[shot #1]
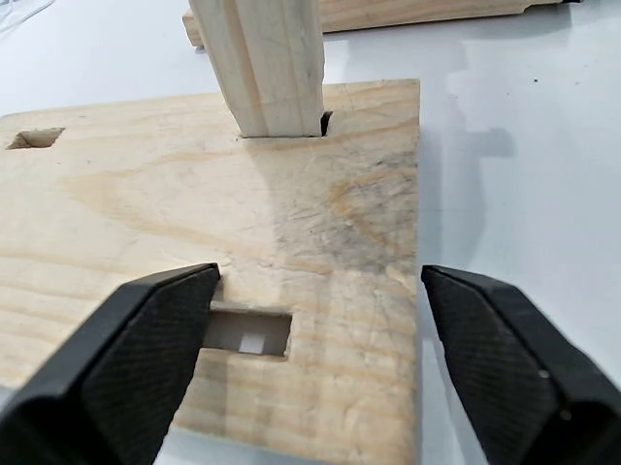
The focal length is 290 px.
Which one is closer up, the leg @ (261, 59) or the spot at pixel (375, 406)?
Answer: The spot at pixel (375, 406)
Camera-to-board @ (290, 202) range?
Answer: 10.8cm
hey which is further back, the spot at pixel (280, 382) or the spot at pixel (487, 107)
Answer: The spot at pixel (487, 107)
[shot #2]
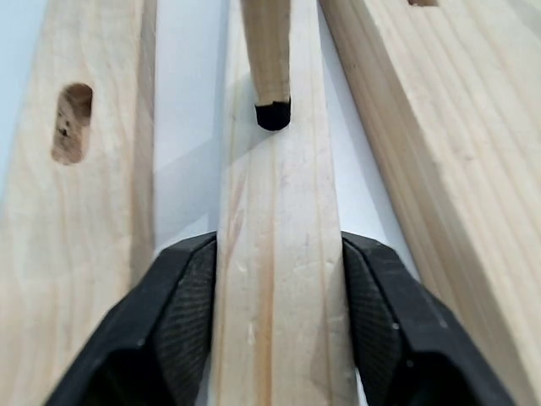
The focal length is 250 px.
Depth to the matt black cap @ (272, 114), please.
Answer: 9.0cm
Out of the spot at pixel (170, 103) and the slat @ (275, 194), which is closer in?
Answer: The slat @ (275, 194)
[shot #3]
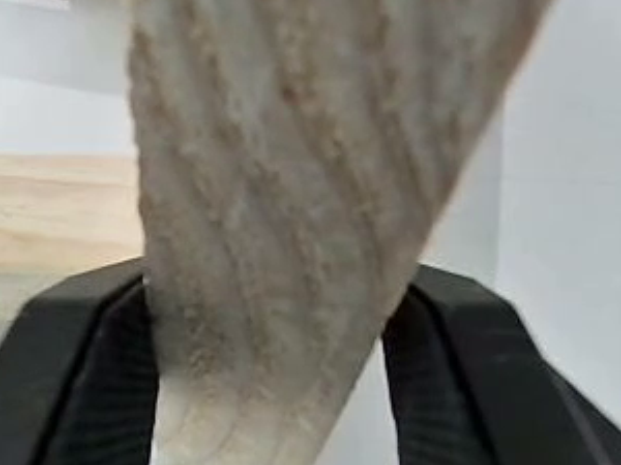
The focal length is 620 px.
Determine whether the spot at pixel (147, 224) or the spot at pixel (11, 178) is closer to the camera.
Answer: The spot at pixel (147, 224)
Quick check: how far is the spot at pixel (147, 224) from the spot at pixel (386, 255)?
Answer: 2.7cm
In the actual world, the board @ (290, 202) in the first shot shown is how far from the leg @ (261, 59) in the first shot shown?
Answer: 5.1cm
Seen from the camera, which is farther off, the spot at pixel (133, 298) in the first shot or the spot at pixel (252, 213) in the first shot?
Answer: The spot at pixel (252, 213) in the first shot
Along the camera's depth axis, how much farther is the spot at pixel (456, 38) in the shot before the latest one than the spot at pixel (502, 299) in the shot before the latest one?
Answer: 3.8cm
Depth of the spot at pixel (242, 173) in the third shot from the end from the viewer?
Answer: 11.8cm
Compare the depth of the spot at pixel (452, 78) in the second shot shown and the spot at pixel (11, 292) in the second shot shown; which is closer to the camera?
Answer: The spot at pixel (11, 292) in the second shot shown
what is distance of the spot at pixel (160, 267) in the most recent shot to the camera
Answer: 7.4cm
